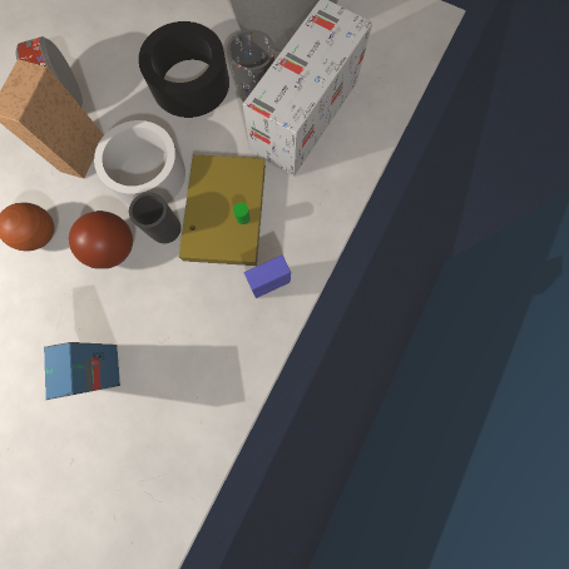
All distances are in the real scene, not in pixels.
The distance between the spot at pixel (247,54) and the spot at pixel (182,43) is 9.3 centimetres.
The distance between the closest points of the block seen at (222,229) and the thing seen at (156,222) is 0.7 centimetres.
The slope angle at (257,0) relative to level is 85 deg.
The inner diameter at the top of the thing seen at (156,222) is 3.4 centimetres.
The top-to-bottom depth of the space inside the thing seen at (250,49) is 6.9 centimetres.
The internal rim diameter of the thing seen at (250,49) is 5.0 centimetres.
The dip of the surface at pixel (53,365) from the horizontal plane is 0 deg.
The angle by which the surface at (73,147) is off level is 90 deg.
